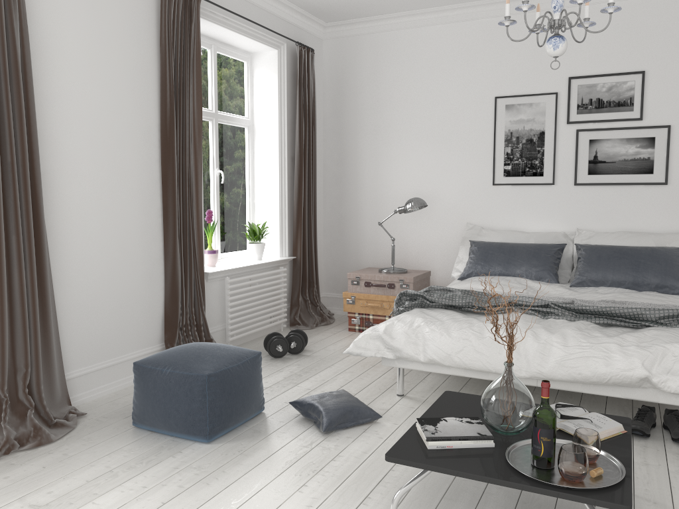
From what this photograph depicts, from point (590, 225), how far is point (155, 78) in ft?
12.4

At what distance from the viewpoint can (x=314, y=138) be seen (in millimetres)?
5866

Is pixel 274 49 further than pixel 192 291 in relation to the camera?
Yes

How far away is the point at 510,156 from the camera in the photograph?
5408 mm

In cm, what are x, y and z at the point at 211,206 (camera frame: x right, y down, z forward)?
(-113, -42, 519)

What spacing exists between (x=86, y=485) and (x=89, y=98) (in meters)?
2.22

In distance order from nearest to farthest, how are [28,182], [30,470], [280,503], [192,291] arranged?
[280,503] → [30,470] → [28,182] → [192,291]

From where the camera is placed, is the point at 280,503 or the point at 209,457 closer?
the point at 280,503

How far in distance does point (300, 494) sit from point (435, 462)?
703mm

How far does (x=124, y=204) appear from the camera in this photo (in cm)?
383

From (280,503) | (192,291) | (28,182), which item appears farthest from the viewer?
(192,291)

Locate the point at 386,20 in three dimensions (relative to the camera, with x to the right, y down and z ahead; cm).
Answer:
(47, -231, 579)

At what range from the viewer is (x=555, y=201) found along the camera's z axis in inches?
208

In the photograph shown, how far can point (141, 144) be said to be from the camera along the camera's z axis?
3.94m

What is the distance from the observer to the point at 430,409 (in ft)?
8.55

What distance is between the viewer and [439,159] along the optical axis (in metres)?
5.71

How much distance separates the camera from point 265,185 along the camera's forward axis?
18.5 feet

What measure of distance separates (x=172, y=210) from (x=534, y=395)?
2.72 m

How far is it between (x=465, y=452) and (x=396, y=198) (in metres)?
3.99

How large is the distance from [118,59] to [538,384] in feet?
10.5

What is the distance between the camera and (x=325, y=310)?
6169 mm

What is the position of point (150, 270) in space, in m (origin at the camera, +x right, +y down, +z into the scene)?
(-1.30, 0.11, 4.07)

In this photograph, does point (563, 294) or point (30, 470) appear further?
point (563, 294)
